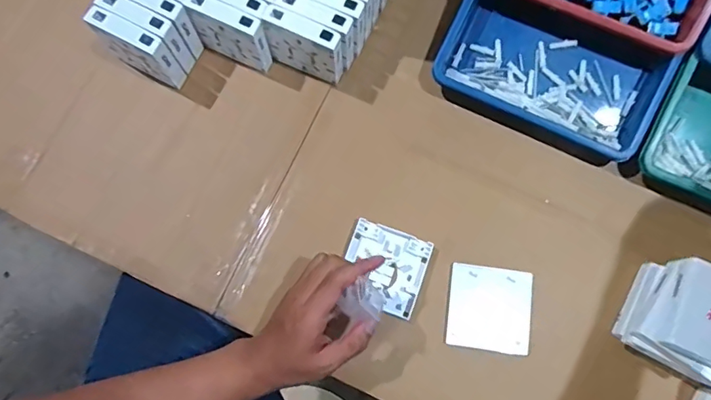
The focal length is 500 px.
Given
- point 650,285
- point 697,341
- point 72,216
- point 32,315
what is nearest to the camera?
point 697,341

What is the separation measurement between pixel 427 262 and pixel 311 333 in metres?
0.160

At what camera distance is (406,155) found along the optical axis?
1.996 ft

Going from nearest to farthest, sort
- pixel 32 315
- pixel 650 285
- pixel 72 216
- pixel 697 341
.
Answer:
pixel 697 341 → pixel 650 285 → pixel 72 216 → pixel 32 315

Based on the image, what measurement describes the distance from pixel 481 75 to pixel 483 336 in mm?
299

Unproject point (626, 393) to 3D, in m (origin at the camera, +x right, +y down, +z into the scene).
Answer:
(0.286, 0.204, 0.522)

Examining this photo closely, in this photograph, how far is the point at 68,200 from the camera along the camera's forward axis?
22.22 inches

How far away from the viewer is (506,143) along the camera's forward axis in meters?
0.604

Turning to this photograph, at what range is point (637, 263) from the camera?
1.778ft

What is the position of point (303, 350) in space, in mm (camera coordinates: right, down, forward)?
(-47, 136, 447)

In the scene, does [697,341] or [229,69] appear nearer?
[697,341]

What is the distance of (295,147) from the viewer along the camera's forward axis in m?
0.580

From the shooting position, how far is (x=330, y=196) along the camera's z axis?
588 mm

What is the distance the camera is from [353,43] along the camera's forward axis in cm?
56.5

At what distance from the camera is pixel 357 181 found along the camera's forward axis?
59.8 cm

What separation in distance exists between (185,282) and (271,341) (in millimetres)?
140

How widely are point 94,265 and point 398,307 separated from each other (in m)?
1.030

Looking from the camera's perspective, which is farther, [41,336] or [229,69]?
[41,336]

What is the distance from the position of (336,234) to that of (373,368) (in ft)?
0.519

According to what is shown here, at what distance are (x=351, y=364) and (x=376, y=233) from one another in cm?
14.0

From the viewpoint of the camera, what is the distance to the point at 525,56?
58.1 centimetres

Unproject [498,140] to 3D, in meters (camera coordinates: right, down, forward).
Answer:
(0.175, -0.073, 0.606)

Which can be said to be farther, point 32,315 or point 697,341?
point 32,315
